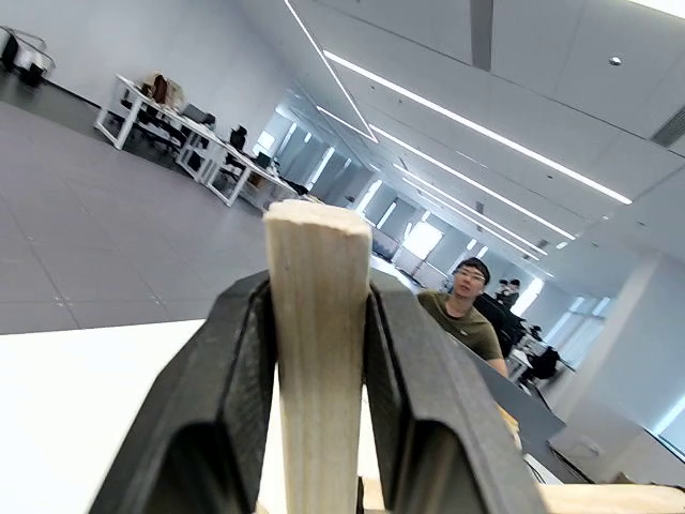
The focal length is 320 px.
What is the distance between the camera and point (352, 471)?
0.096 meters

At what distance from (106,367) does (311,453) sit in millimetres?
472

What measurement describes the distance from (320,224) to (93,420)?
45.0 centimetres

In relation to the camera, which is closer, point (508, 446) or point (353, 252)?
point (508, 446)

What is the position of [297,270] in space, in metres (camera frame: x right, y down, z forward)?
(-0.010, 0.000, 0.075)

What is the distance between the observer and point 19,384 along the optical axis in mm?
352

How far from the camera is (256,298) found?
75 mm

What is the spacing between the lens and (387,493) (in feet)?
0.217

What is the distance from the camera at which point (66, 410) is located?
363mm

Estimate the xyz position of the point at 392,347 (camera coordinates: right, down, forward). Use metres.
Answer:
(0.010, 0.015, 0.062)

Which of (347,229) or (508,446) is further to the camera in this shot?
(347,229)

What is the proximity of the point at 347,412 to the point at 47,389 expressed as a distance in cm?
45.0

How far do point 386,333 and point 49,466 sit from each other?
41.6 cm

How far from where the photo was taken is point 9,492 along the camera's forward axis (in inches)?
10.61

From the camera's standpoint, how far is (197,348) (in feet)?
0.201

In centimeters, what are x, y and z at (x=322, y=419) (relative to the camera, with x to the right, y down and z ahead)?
(-0.5, 4.1, 8.9)

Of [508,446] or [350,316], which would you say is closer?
[508,446]

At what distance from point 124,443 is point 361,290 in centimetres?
5.1

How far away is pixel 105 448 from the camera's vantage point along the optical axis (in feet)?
1.163

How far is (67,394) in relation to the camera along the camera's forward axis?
37.9cm
